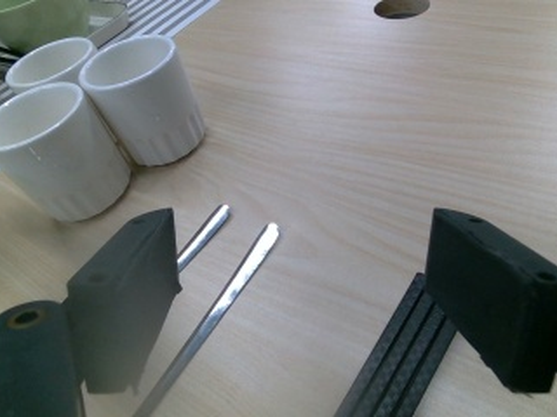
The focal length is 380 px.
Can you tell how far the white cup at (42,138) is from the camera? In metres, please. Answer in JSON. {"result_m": 0.198}
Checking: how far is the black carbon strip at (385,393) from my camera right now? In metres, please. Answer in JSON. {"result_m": 0.147}
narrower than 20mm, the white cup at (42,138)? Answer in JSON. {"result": false}
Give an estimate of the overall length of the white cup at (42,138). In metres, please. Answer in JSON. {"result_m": 0.086}
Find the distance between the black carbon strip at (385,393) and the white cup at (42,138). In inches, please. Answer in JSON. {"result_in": 8.0}
